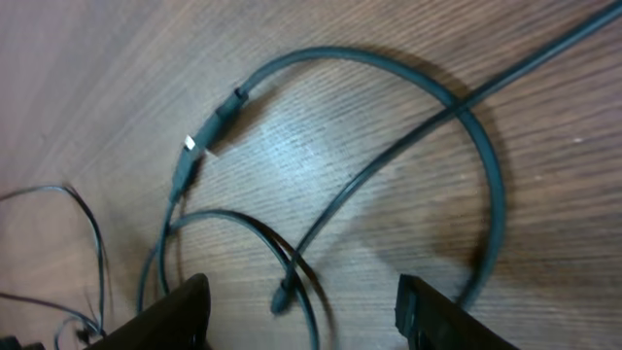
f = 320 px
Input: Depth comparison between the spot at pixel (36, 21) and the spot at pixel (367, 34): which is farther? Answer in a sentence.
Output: My answer is the spot at pixel (36, 21).
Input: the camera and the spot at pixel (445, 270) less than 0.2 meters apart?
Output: yep
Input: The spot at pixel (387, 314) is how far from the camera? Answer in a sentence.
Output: It's 0.119 meters away.
